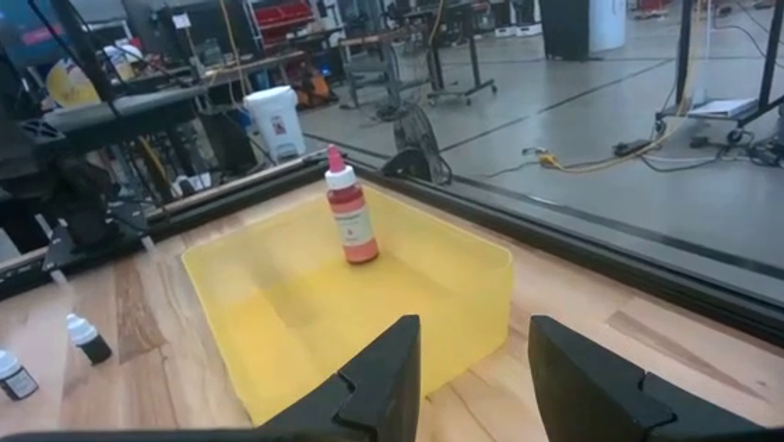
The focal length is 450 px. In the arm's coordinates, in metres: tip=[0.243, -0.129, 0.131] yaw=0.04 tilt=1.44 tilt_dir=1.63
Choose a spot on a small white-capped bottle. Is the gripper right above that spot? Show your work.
Small white-capped bottle: at (18, 385)
Spot straight below the gripper: below the image
Offset right in the image ≈ -0.378 m
Offset up in the image ≈ 0.186 m
Image right, in the arm's axes = (cos(yaw), sin(yaw)) = (cos(0.04), sin(0.04)) = (0.999, 0.040)
Image up, in the arm's axes = (-sin(yaw), cos(yaw)) = (-0.040, 0.999)
Move = offset right * image right + offset up * image up = -0.378 * (0.999, 0.040) + 0.186 * (-0.040, 0.999) = (-0.385, 0.171) m
Goal = tip + move = (0.243, -0.129) + (-0.385, 0.171) = (-0.142, 0.042) m
Length of the move = sqrt((-0.385)^2 + 0.171^2) = 0.421 m
Lined up (within 0.02 m)? 0.421 >= 0.02, so no
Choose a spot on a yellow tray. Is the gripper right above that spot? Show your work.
Yellow tray: at (298, 307)
Spot straight below the gripper: below the image
Offset right in the image ≈ -0.160 m
Offset up in the image ≈ 0.260 m
Image right, in the arm's axes = (cos(yaw), sin(yaw)) = (cos(0.04), sin(0.04)) = (0.999, 0.040)
Image up, in the arm's axes = (-sin(yaw), cos(yaw)) = (-0.040, 0.999)
Move = offset right * image right + offset up * image up = -0.160 * (0.999, 0.040) + 0.260 * (-0.040, 0.999) = (-0.170, 0.253) m
Goal = tip + move = (0.243, -0.129) + (-0.170, 0.253) = (0.073, 0.124) m
Length of the move = sqrt((-0.170)^2 + 0.253^2) = 0.305 m
Lined up (within 0.02 m)? 0.305 >= 0.02, so no
